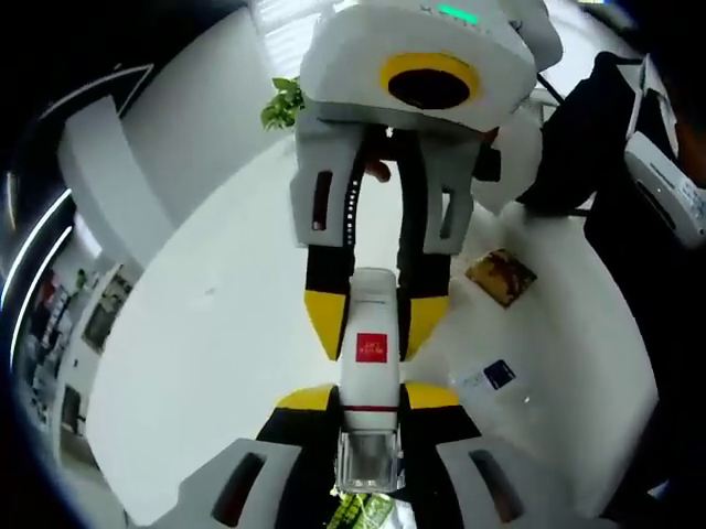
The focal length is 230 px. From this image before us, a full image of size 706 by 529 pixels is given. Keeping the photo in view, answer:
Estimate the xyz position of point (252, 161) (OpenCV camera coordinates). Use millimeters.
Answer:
(-683, -720, 1182)

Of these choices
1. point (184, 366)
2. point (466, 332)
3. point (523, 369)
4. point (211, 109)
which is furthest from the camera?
point (211, 109)

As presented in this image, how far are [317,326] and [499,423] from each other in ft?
0.500

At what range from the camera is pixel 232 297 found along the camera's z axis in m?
0.312

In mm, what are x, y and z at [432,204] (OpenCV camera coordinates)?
(32, -35, 102)

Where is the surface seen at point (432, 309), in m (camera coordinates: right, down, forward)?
(0.036, 0.016, 0.119)

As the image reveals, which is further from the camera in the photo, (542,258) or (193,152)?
(193,152)

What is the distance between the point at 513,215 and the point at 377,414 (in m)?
0.319

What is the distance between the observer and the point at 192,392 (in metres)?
0.210

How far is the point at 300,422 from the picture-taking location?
0.229 ft

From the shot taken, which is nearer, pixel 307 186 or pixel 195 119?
pixel 307 186

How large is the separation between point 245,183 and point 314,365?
0.864 metres

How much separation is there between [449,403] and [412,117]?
11.3 centimetres

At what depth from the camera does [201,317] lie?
301 mm

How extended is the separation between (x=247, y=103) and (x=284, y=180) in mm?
2132

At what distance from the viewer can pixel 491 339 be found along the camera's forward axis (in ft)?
0.586

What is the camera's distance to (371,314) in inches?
4.84

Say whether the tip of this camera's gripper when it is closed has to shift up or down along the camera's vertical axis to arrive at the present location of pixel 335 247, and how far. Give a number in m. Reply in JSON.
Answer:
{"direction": "up", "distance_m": 0.065}

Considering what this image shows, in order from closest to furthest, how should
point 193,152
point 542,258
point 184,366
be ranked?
point 542,258 → point 184,366 → point 193,152

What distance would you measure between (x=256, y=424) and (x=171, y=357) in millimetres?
218

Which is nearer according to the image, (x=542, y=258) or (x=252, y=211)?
(x=542, y=258)

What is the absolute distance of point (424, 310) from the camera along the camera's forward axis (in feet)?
0.391

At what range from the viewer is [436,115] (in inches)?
2.65

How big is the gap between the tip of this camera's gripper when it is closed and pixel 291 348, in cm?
12.7

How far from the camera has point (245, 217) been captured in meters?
0.513

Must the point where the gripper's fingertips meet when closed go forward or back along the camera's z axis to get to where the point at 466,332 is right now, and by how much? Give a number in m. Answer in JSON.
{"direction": "forward", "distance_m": 0.067}

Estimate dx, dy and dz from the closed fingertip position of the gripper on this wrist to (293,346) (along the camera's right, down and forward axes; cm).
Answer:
(-7.0, 1.9, 10.4)
